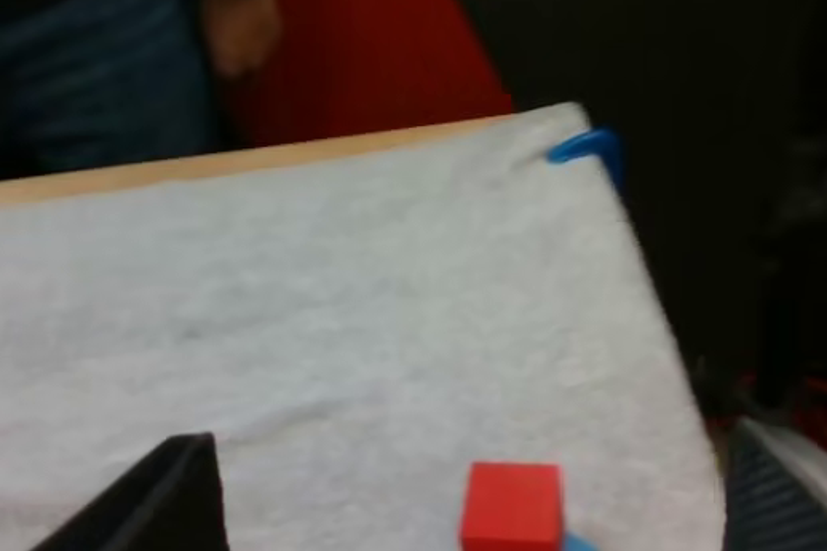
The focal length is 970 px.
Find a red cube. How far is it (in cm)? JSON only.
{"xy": [513, 516], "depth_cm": 39.8}
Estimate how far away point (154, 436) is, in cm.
56.4
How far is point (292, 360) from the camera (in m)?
0.602
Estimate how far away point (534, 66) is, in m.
1.099
